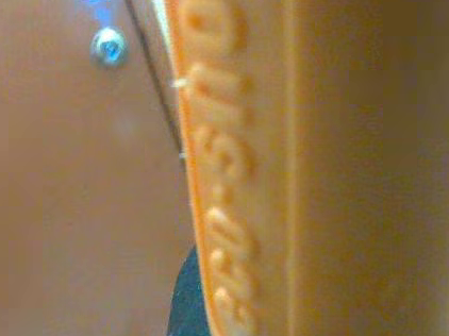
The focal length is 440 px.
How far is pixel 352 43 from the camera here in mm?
44

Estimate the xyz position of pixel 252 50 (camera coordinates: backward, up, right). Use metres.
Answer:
(-0.049, 0.013, 0.003)

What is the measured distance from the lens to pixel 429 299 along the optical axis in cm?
5.8

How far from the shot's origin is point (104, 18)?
715 mm

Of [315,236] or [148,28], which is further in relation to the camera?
[148,28]

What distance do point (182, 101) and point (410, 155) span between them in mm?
31

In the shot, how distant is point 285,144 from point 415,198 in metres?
0.02

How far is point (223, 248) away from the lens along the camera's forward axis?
0.213ft

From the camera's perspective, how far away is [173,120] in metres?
0.79

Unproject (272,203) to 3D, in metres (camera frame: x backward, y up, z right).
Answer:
(-0.056, -0.005, 0.006)

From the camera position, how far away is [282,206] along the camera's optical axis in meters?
0.06

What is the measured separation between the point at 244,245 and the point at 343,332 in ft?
0.06

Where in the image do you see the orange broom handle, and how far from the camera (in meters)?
[354, 135], 0.049 meters

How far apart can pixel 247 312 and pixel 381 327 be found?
1.9 centimetres

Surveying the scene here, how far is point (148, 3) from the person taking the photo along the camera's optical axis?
71.8 centimetres

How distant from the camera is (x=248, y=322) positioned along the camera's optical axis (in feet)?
0.22

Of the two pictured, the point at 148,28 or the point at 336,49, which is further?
the point at 148,28
